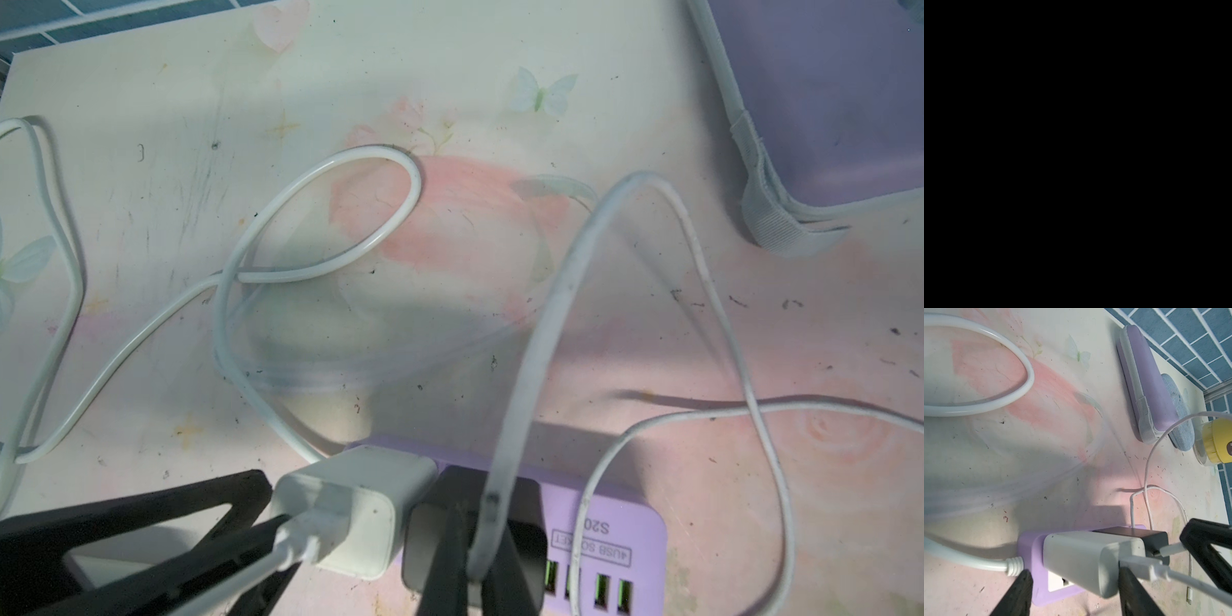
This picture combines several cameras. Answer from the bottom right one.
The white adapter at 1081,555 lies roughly 0.3 inches from the fingertips.
